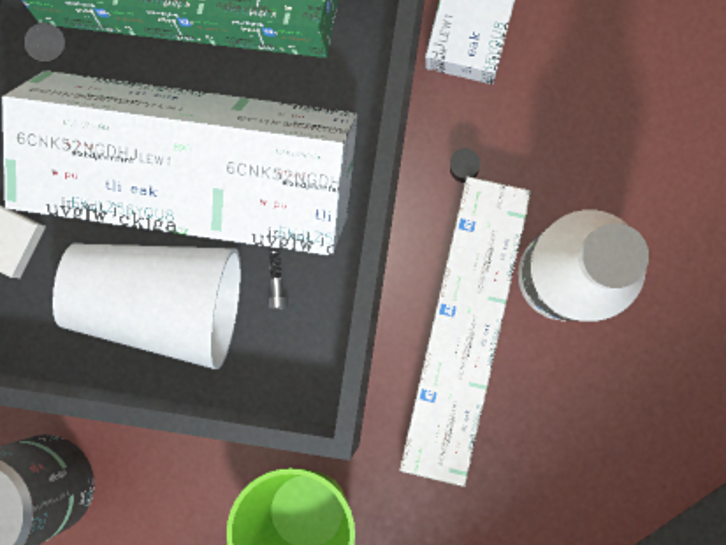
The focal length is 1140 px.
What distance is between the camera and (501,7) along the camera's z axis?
2.371 ft

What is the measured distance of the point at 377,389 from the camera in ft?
2.48

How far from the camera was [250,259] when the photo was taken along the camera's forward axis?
76.3cm

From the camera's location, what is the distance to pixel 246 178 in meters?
0.69

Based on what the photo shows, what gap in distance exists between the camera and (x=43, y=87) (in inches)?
28.04

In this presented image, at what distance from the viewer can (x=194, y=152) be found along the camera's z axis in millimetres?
685

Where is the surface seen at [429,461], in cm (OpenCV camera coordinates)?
(4.2, 11.8, 71.6)

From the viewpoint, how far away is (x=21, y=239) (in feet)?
2.48

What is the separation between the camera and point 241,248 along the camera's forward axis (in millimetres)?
764

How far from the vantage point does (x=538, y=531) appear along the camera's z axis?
2.444ft

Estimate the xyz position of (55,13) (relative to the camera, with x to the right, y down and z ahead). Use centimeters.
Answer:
(-19.5, -16.4, 72.1)
